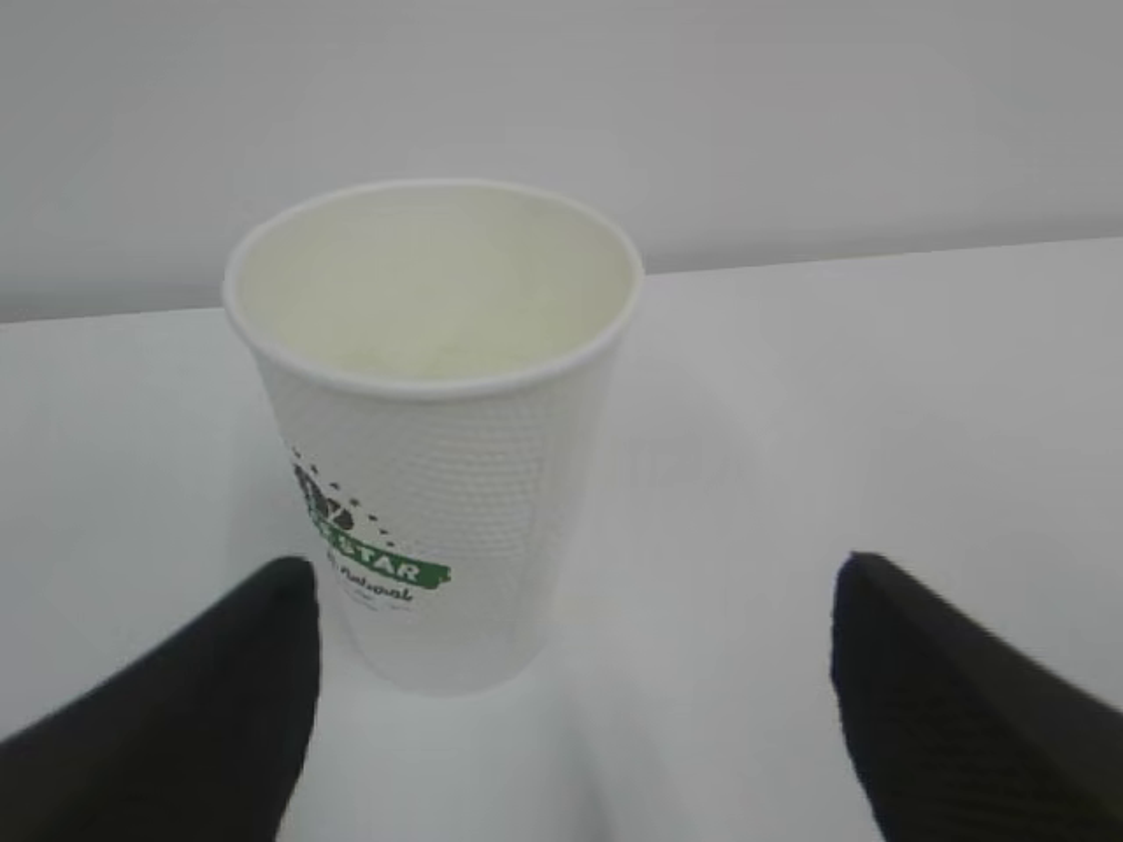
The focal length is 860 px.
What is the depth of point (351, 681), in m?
0.24
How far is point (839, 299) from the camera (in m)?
0.41
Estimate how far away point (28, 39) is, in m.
0.32
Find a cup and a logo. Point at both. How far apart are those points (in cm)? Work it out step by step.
Cup: pixel (439, 455), depth ≈ 16.2 cm
Logo: pixel (351, 546), depth ≈ 19.1 cm
Offset across the image ≈ 3.2 cm
Depth offset = 19.1 − 16.2 = 2.9 cm
Straight-line distance = √(offset across the image² + depth offset²) = √(3.2² + 2.9²) = 4.3 cm
